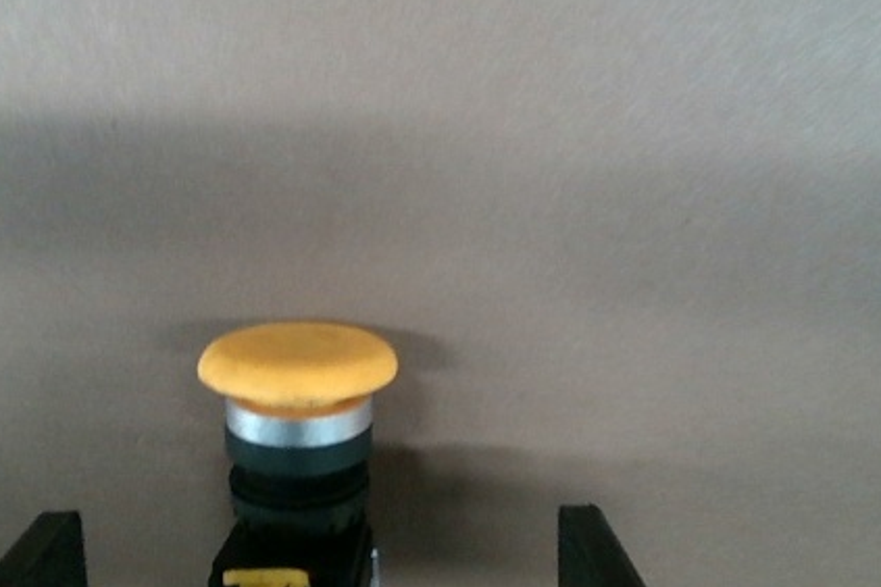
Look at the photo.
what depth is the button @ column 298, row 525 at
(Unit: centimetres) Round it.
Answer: 16 cm.
